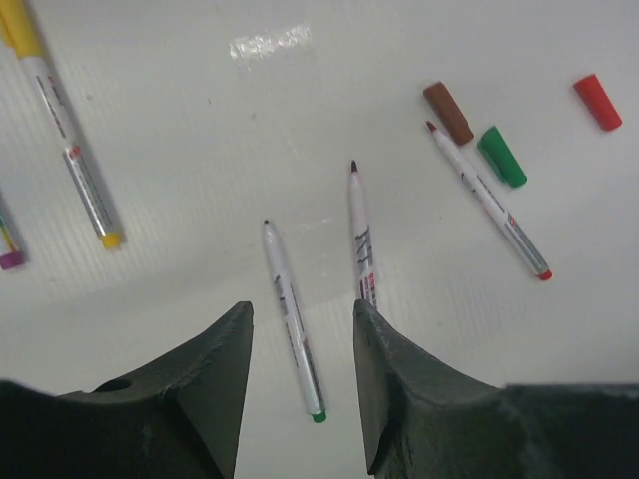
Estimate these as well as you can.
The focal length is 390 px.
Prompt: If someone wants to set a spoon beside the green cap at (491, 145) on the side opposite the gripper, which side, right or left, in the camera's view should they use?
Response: Right

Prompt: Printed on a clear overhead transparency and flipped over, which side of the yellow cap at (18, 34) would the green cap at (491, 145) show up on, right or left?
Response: Left

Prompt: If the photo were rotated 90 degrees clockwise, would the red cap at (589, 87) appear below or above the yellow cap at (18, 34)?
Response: Below

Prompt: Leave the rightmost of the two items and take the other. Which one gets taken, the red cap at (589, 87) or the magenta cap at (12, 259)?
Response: The magenta cap

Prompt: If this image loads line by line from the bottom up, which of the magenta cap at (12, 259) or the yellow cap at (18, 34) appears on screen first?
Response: The magenta cap

